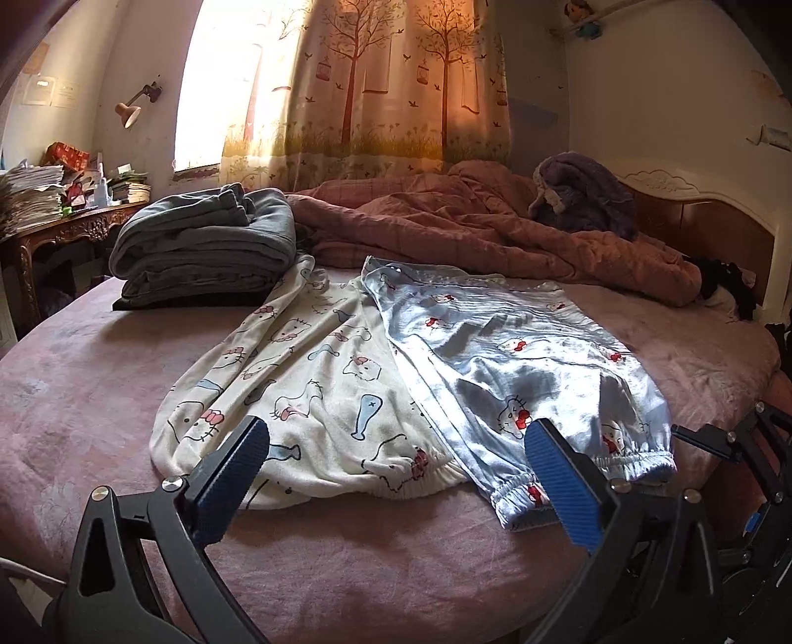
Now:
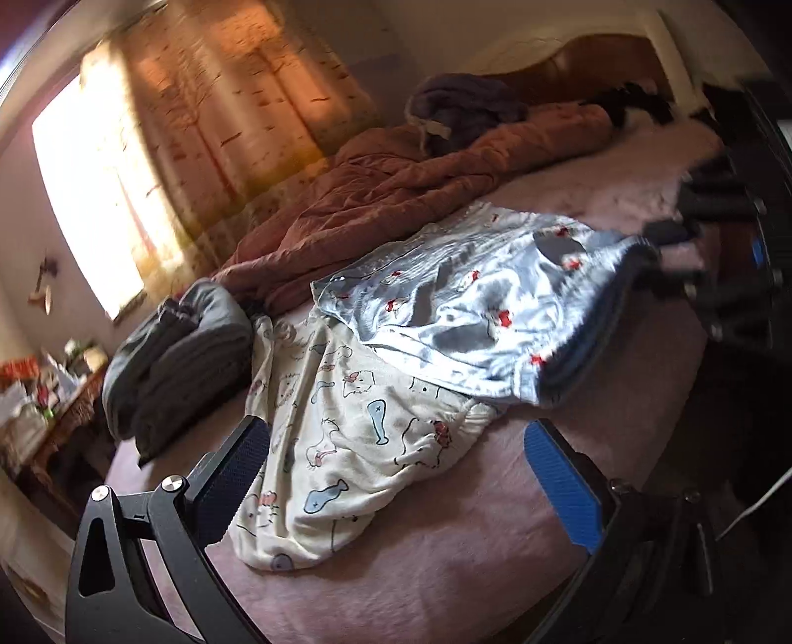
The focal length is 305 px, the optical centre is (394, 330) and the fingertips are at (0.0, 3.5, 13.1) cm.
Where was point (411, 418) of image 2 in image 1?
[399, 433]
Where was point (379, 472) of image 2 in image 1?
[338, 463]
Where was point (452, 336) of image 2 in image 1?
[473, 389]
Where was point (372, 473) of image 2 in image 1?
[331, 460]
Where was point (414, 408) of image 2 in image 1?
[405, 425]
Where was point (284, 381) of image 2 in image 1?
[293, 323]
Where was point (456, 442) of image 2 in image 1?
[426, 479]
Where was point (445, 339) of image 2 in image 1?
[466, 386]
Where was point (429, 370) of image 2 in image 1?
[431, 407]
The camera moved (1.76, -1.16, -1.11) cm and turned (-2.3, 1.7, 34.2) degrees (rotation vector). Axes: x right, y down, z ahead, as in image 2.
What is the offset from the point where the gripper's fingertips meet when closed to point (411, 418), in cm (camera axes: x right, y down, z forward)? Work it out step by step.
Match in image 1: (399, 433)
Lens distortion: small
With the camera's turn undone = (399, 433) rotated by (2.3, -1.7, -34.2) degrees = (443, 402)
Parallax in x = 443 - 411 = 32 px
Pixels from centre = 443 - 394 = 49 px
Depth = (focal length * move right - pixels from centre * move ahead) / parallax = (305 * 1.76 - 49 * (-1.11)) / 32 = (536.8 - (-54.39)) / 32 = 591.19 / 32 = 18.5 cm
Right of the camera ≈ 1.1 cm
Down from the camera ≈ 5.5 cm
Offset = (right, down, depth) - fingertips = (1.1, 5.5, 18.5) - (0.0, 3.5, 13.1) = (1.1, 2.0, 5.4) cm
Between the fingers? no
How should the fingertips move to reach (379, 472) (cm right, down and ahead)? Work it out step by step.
Match in image 1: (338, 463)
Lens distortion: too large to triangulate
Estimated depth ≈ 15.6 cm
Right of the camera ≈ -0.8 cm
Down from the camera ≈ 7.9 cm
Offset = (right, down, depth) - fingertips = (-0.8, 7.9, 15.6) - (0.0, 3.5, 13.1) = (-0.8, 4.4, 2.5) cm
Between the fingers? no
